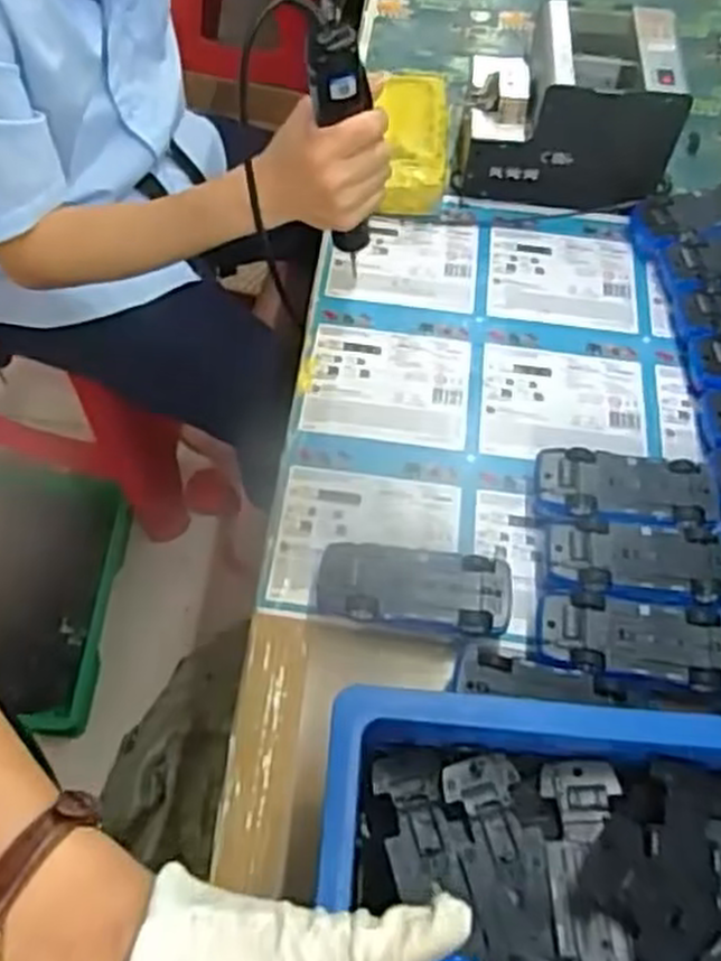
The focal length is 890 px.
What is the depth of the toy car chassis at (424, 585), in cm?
60.3
